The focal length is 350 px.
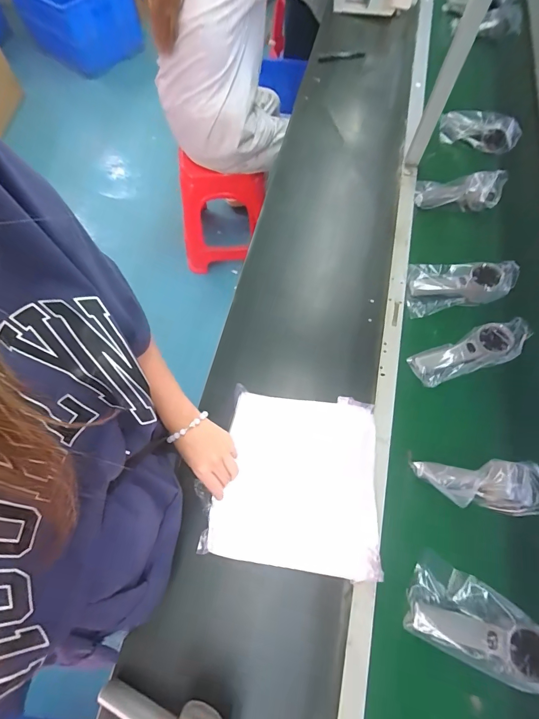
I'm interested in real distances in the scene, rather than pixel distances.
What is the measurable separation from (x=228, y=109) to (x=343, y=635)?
1.213 m

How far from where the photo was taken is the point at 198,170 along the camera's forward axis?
1.141 meters

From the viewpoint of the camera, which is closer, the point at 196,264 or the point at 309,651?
the point at 309,651

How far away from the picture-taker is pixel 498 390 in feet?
2.985

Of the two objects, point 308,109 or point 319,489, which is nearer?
point 319,489

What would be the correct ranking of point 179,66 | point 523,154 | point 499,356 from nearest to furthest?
point 499,356 < point 523,154 < point 179,66

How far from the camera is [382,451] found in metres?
0.572

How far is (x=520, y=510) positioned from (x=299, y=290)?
57.7 cm

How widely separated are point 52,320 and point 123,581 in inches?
11.14

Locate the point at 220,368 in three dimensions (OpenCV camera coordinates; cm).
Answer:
(-12.9, 2.3, 91.7)

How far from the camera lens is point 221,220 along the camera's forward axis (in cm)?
164.2

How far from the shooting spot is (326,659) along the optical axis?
48.2 cm

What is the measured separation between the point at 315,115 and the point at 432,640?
1130mm

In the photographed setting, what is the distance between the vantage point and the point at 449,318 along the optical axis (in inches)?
25.99

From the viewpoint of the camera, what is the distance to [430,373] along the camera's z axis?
0.612 metres

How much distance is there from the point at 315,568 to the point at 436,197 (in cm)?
77.2

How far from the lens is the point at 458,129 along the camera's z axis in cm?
82.7

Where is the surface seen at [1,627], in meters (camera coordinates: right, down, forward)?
(-0.180, 0.180, 0.233)

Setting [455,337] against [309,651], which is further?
[455,337]

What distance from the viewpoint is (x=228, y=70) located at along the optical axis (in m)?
0.911

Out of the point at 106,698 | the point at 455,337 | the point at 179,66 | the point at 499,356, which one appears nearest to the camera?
the point at 106,698

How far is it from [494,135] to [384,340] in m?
0.602

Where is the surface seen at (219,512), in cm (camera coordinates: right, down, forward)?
(-8.0, 24.2, 54.9)
